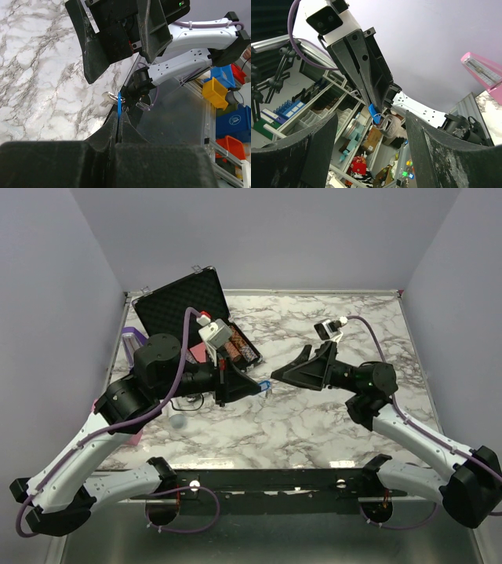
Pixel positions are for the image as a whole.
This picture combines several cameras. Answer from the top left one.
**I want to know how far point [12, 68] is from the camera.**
46.3 cm.

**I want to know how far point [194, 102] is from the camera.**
86.5 cm.

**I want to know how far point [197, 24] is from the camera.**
35.2 cm.

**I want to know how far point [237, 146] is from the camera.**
173.0 cm.

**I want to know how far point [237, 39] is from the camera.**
36.3 cm.

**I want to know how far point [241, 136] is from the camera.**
194.3 cm.

